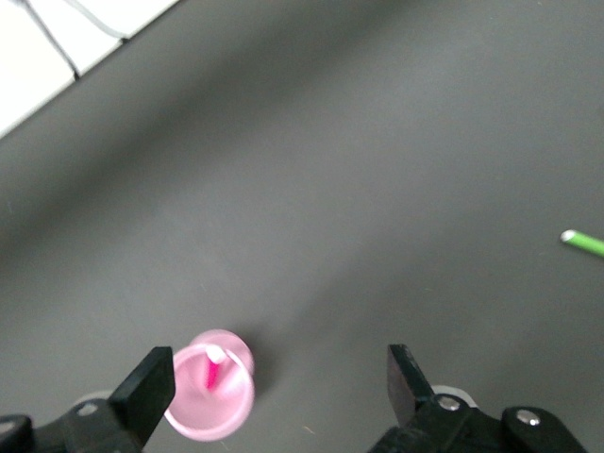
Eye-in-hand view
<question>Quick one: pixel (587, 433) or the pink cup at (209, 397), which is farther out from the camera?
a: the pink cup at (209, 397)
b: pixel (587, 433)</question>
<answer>b</answer>
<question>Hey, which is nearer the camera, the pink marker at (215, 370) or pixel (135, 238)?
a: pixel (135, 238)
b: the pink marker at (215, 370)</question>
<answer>b</answer>
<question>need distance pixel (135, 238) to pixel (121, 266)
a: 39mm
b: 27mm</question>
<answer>a</answer>
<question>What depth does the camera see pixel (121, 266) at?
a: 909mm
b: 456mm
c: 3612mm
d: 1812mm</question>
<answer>b</answer>
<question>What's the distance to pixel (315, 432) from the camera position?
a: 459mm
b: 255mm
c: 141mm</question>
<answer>a</answer>
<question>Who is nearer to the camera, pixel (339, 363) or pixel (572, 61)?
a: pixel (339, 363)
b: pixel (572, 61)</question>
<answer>a</answer>
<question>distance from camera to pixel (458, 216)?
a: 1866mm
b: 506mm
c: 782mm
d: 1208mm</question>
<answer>b</answer>
